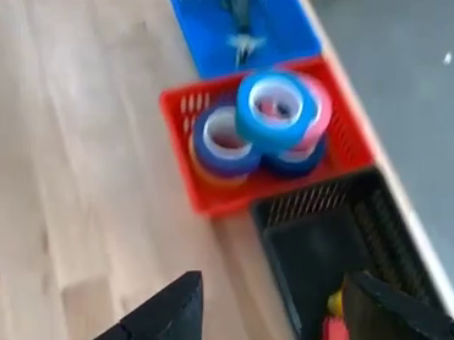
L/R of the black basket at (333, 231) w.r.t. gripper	right
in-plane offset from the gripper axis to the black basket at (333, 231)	right: 70mm; down: 79mm
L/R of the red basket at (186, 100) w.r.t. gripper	left
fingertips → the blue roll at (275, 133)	205mm
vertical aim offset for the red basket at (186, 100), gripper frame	up: 31mm
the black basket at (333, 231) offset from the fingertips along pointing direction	227mm
